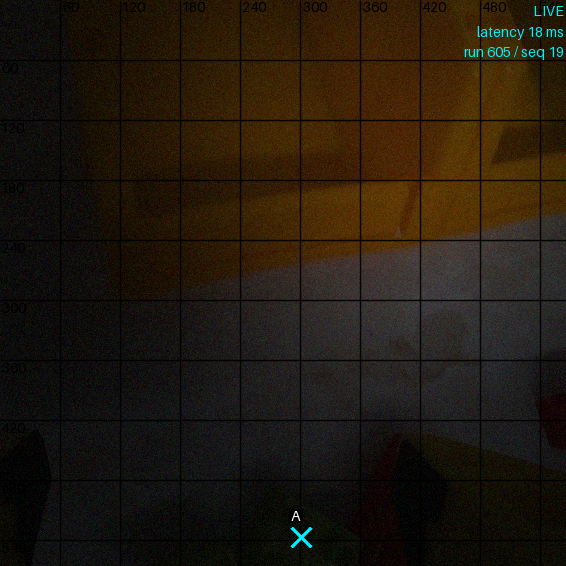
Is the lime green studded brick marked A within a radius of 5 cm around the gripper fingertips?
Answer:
no
